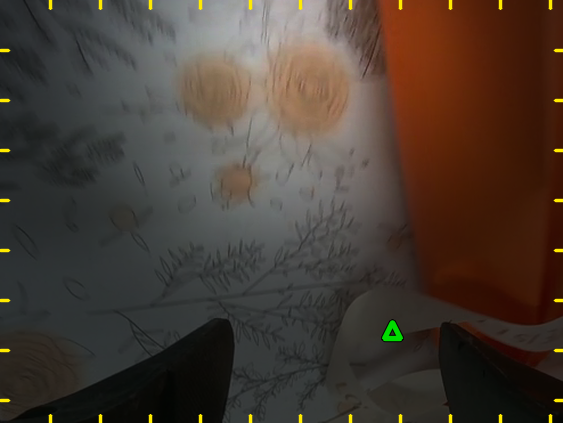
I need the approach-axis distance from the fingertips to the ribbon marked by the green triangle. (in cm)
approximately 5.2 centimeters
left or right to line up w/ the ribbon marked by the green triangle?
right
